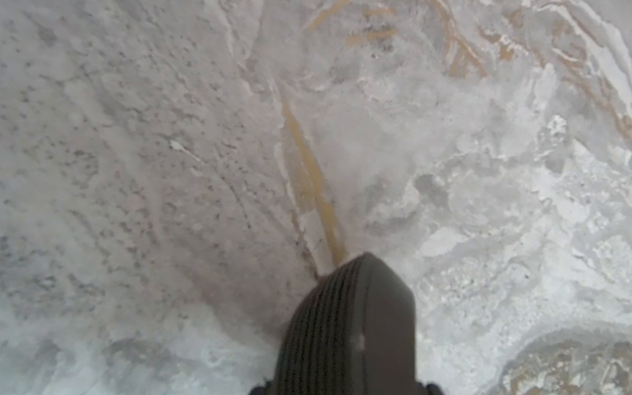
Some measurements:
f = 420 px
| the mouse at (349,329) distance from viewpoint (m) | 0.08 |
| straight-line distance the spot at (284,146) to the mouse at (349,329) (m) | 0.05 |
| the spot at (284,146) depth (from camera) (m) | 0.12 |
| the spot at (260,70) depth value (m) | 0.11 |
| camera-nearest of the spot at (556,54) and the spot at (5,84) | spot at (5,84) |
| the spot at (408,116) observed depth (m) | 0.13 |
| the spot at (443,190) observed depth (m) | 0.14 |
